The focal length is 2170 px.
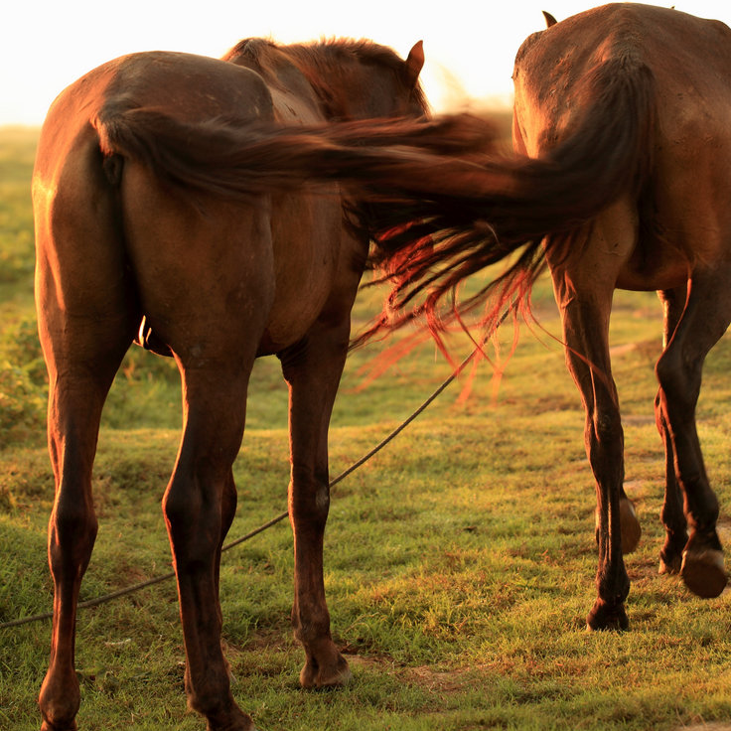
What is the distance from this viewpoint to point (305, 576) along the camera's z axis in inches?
329

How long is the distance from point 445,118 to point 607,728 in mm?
1954

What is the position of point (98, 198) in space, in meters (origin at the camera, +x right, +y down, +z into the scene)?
(-0.77, -0.48, 6.29)

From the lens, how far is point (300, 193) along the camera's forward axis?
6604 mm

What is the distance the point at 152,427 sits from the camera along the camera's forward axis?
1916cm

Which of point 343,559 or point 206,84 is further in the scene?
point 343,559

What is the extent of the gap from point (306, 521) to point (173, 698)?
87 cm

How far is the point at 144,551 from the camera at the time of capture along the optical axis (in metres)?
11.4

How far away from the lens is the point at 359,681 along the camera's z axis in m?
8.20

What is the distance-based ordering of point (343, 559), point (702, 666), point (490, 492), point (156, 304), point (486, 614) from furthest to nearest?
point (490, 492)
point (343, 559)
point (486, 614)
point (702, 666)
point (156, 304)

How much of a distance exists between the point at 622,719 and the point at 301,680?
1.85 m

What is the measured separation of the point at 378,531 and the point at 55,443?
5.78 meters

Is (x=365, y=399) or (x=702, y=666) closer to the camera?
(x=702, y=666)

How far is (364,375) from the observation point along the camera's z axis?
75.5 feet

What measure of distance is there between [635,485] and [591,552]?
7.70ft

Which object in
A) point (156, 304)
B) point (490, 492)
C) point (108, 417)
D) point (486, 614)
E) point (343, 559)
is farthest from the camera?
point (108, 417)

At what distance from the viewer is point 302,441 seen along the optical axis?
327 inches

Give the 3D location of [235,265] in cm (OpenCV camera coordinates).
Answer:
(-38, -30, 643)

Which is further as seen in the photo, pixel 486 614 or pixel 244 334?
pixel 486 614

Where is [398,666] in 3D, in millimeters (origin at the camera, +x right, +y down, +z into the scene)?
(132, 1200, 8618)

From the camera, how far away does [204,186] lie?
20.3 feet

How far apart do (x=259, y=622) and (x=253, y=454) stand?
5465 millimetres

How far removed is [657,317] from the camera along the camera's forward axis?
90.3ft
